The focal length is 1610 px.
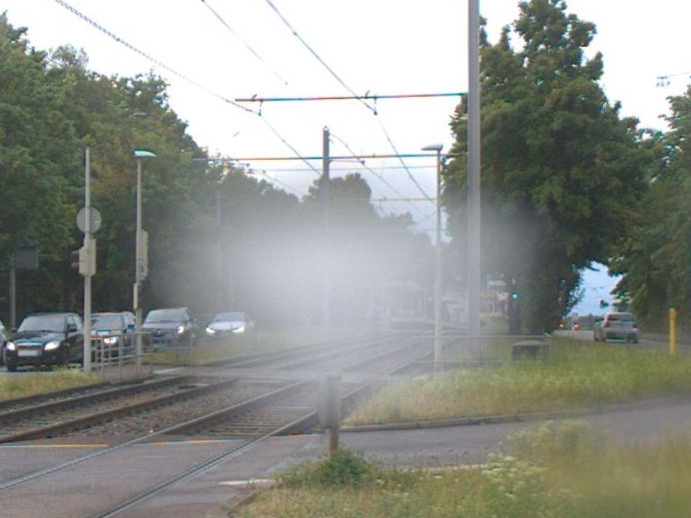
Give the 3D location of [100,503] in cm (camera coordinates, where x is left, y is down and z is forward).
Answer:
(205, 195, 1331)

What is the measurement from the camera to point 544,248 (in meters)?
53.0

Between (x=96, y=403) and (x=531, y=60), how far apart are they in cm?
2907

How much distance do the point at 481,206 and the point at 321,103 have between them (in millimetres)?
9937

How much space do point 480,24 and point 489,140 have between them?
17.6 feet

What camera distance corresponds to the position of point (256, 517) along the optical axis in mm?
10908

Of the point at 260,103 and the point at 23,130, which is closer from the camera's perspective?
the point at 260,103

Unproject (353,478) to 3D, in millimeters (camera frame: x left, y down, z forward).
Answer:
(-61, 1636, 12598)

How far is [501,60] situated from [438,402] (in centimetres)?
3091

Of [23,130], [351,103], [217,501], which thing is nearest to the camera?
[217,501]

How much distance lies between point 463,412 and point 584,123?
3015cm

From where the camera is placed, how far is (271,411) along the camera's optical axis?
94.0 ft

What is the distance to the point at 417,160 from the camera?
149 ft

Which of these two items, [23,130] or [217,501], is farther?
[23,130]

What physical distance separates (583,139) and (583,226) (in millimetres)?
3101

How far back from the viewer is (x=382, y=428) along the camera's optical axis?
21.1 metres

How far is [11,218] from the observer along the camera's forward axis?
58.2 m

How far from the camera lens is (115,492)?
14167mm

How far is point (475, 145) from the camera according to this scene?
45.4m

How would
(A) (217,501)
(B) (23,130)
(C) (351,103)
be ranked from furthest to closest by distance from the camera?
1. (B) (23,130)
2. (C) (351,103)
3. (A) (217,501)

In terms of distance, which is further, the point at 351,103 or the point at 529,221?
the point at 529,221

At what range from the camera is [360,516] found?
10719mm

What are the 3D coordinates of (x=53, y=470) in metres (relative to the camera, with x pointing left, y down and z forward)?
(3.00, 2.08, 16.38)
